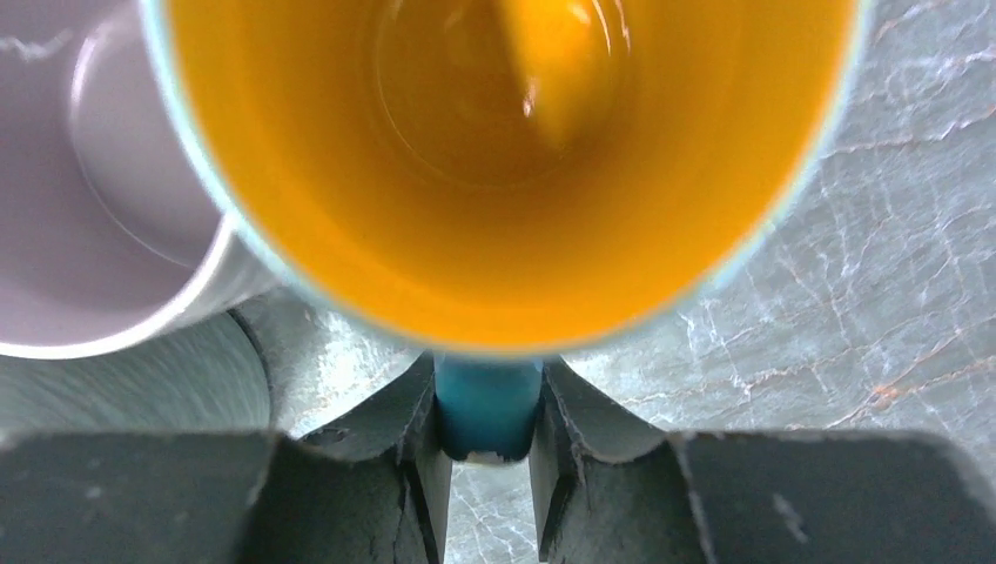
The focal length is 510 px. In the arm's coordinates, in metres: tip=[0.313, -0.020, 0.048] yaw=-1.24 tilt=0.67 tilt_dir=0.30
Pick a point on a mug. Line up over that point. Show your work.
Mug: pixel (126, 259)
Where the gripper would land: (490, 340)
Error right in the picture ≈ -0.115 m
Error up in the picture ≈ 0.023 m
Picture right, in the arm's axes = (cos(yaw), sin(yaw)) = (cos(-1.24), sin(-1.24)) = (0.325, -0.946)
Picture up, in the arm's axes = (-sin(yaw), cos(yaw)) = (0.946, 0.325)
Move = error right · picture right + error up · picture up = -0.115 · (0.325, -0.946) + 0.023 · (0.946, 0.325) = (-0.016, 0.116) m
Goal = tip + move = (0.313, -0.020) + (-0.016, 0.116) = (0.297, 0.096) m
Distance to move = √((-0.016)² + 0.116²) = 0.117 m
Lined up already (within 0.02 m)? 0.117 ≥ 0.02, so no
